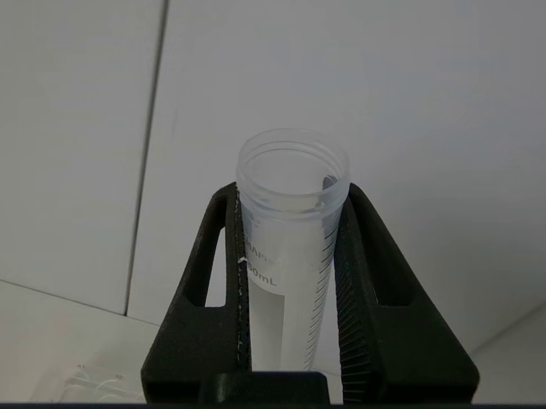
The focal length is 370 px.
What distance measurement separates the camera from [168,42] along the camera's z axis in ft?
0.806

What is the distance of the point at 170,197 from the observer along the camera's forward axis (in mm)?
330

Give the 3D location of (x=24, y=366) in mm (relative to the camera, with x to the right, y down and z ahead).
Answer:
(-269, 175, 383)

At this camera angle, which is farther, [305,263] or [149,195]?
[149,195]

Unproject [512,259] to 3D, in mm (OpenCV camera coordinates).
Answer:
(218, 51, 344)

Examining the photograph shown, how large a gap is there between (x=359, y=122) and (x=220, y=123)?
10.3 centimetres

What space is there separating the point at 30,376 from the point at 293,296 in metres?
0.373

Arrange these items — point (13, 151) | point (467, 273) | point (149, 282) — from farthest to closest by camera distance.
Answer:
point (149, 282) → point (467, 273) → point (13, 151)

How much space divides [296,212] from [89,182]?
259mm

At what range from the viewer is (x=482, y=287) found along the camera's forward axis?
14.55 inches

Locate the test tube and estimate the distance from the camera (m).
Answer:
[290, 239], 0.143 m

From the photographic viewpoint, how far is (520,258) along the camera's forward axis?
1.123 ft

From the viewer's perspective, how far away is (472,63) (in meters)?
0.242

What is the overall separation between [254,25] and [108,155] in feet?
0.533

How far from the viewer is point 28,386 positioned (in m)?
0.372

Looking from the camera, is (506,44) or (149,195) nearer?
(506,44)

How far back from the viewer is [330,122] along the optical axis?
0.274 meters

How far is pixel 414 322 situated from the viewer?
0.333 feet
